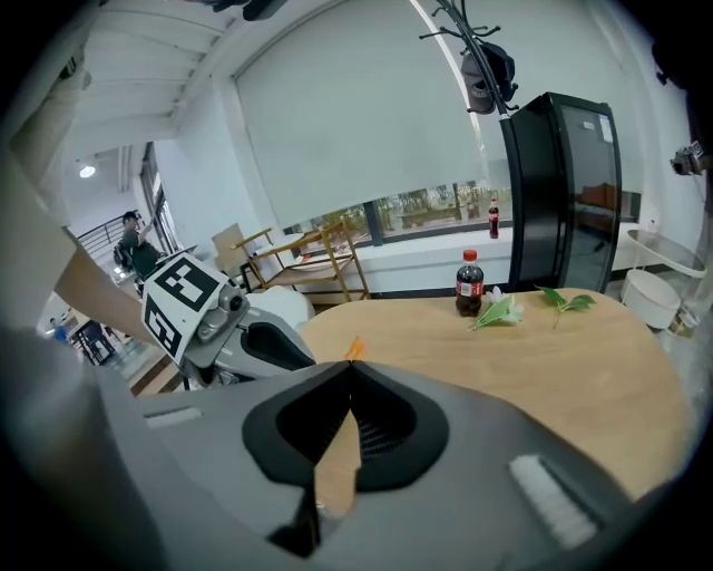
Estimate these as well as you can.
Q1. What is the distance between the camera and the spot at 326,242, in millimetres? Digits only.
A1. 759

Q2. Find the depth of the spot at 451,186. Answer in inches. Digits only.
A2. 38.4

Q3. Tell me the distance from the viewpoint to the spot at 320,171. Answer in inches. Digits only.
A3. 44.0

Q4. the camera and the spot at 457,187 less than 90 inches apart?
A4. Yes.

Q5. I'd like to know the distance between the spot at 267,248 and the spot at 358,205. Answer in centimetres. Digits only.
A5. 73.8

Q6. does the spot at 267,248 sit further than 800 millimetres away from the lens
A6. Yes.

